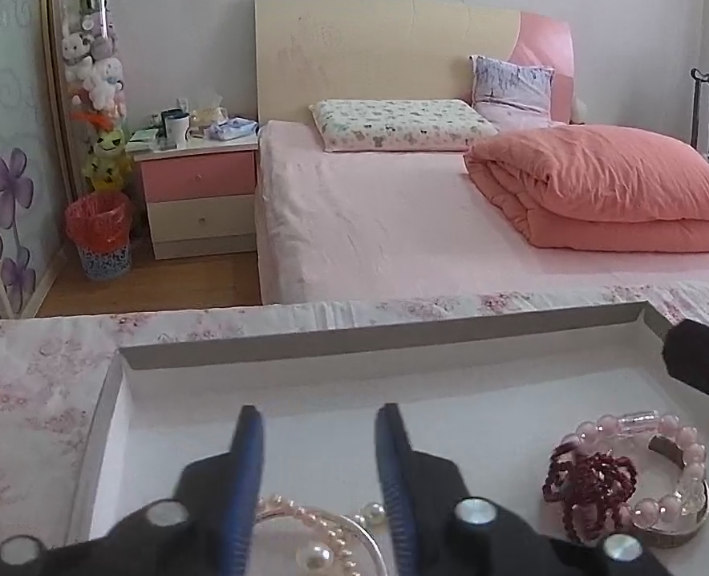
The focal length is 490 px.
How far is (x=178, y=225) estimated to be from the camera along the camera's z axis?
1837mm

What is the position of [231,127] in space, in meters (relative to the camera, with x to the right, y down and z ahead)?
(-0.468, -0.621, 1.795)

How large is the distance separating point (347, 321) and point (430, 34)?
199.2 centimetres

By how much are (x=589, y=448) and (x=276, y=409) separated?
0.16 metres

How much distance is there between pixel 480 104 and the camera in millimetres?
1998

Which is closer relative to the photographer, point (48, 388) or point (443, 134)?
point (48, 388)

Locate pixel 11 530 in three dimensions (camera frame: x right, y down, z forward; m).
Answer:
(-0.153, 0.110, 0.163)

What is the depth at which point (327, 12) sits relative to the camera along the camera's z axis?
1.81 meters

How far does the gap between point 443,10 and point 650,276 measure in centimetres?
148.3

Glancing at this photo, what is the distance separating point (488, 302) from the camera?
354mm

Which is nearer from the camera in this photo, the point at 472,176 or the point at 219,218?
the point at 472,176

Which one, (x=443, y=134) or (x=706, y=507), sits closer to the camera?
(x=706, y=507)

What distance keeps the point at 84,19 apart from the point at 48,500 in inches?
76.17

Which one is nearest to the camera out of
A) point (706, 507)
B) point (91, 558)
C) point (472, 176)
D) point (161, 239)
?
point (91, 558)

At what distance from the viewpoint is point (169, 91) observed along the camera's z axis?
6.193 feet

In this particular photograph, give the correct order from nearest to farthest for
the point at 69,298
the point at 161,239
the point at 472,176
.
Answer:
the point at 472,176 < the point at 69,298 < the point at 161,239

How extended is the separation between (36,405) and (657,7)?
3.16 m

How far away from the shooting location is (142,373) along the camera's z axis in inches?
9.21

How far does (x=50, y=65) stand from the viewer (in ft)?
5.33

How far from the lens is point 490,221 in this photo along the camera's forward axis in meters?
1.26

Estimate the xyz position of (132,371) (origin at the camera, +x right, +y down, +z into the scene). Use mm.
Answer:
(-113, 43, 232)

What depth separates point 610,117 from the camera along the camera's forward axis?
94.00 inches

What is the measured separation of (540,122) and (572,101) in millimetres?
393
